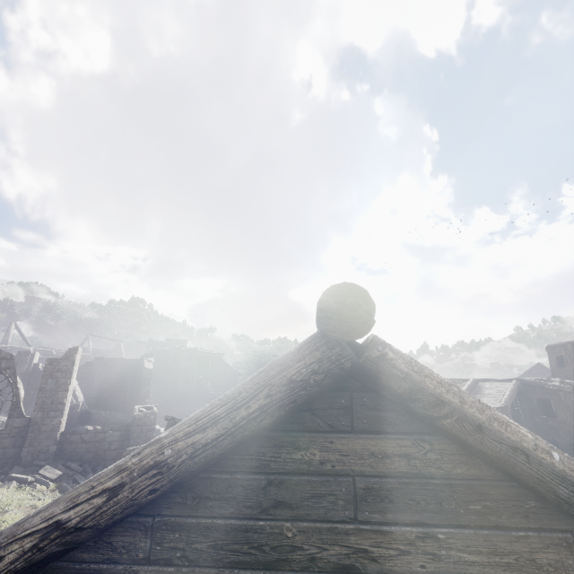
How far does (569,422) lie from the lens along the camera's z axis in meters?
15.1

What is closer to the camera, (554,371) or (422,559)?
(422,559)

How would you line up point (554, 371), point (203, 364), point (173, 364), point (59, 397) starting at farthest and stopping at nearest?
point (203, 364)
point (173, 364)
point (554, 371)
point (59, 397)

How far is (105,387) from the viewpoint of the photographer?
3253 cm

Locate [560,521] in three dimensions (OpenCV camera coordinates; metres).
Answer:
(1.92, 1.65, 2.02)

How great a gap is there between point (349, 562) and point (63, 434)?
19330mm

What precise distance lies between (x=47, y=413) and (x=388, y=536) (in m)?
19.4

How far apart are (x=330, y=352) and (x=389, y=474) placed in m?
1.01

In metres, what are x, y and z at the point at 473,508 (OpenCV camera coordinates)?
(1.33, 1.59, 2.06)

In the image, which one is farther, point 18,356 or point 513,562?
point 18,356

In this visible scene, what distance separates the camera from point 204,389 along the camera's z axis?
4209 centimetres

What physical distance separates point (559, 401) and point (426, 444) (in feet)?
65.4

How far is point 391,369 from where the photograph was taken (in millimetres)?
2111

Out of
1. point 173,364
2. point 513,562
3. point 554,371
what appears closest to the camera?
point 513,562

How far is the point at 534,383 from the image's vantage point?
16.7m

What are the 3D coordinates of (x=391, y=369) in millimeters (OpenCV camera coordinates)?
(769, 604, 2111)

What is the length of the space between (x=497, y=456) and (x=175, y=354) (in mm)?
41067

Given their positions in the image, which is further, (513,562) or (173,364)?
(173,364)

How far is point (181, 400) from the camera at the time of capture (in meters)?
38.8

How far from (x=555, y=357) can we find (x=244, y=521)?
32.5 m

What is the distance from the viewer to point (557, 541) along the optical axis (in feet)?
6.53

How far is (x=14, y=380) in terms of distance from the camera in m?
15.2

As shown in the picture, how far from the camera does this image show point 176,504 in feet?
7.06
